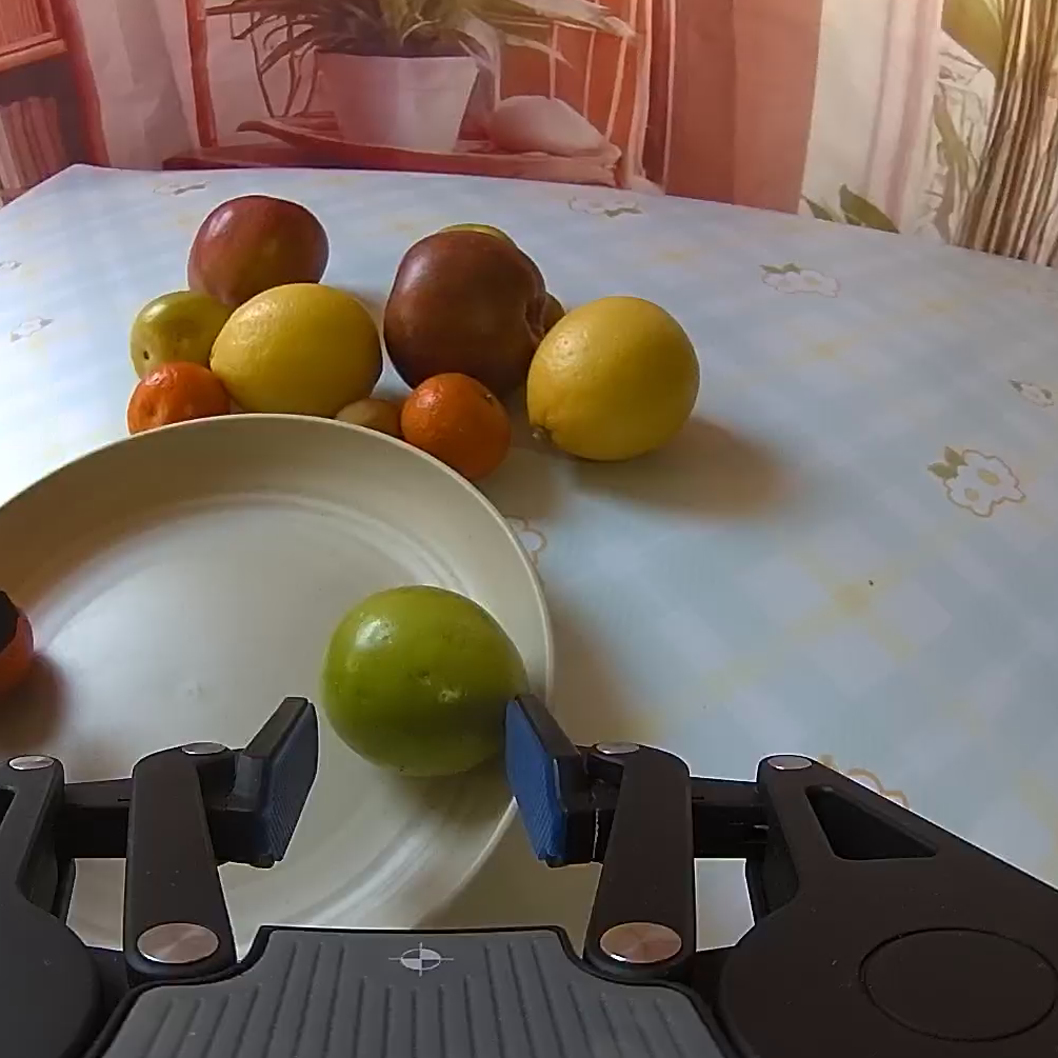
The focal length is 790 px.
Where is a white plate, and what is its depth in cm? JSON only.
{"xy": [186, 570], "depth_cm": 25.0}
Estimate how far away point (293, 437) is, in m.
0.263
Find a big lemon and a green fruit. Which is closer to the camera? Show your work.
Big lemon: pixel (614, 374), depth ≈ 24.6 cm
Green fruit: pixel (421, 669), depth ≈ 15.1 cm
Depths: 15.1 < 24.6
Answer: green fruit
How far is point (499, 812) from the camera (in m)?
0.166
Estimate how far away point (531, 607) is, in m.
0.201
